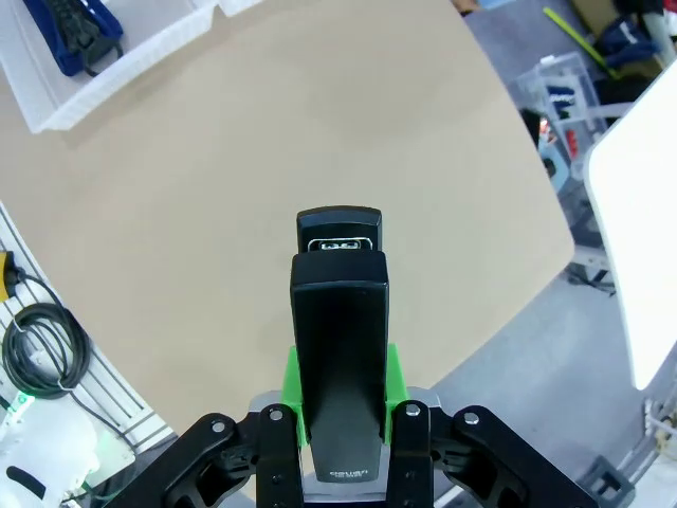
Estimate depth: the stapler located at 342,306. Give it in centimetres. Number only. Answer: 10.0
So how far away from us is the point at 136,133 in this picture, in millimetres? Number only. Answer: 348
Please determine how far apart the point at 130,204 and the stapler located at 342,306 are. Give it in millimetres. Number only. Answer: 346
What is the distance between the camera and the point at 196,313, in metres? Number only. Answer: 0.394
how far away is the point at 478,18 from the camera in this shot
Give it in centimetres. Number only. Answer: 137.8
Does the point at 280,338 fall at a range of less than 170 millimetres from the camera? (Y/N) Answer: N
